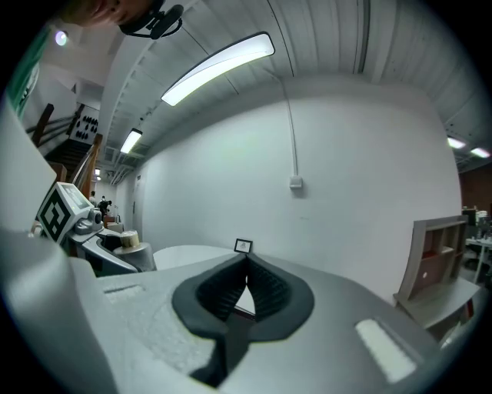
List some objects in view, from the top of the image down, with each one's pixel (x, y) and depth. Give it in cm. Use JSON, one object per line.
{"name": "white wall socket box", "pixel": [295, 181], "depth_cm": 79.2}
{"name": "small black picture frame", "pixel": [241, 245], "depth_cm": 94.0}
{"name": "white desk", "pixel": [165, 258], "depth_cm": 73.3}

